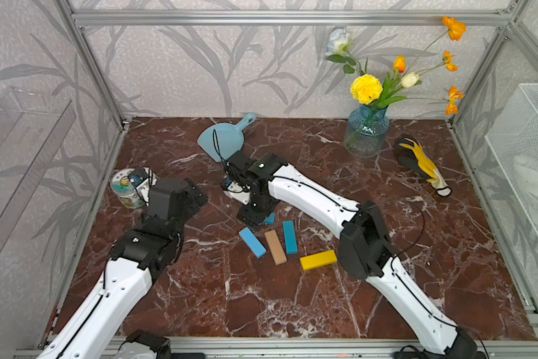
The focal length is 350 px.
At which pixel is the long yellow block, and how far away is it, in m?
(309, 261), 0.911 m
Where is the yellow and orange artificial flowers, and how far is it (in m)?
(375, 82), 0.887 m
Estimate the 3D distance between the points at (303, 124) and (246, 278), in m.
0.56
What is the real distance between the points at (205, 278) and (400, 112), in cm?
86.2
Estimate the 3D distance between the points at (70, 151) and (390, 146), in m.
0.97
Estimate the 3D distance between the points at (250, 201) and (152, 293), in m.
0.33
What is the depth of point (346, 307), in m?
0.84
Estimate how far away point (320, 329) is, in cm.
81.0
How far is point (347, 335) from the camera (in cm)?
80.2
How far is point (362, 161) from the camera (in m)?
1.12
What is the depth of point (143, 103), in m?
1.22
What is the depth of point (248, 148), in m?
1.16
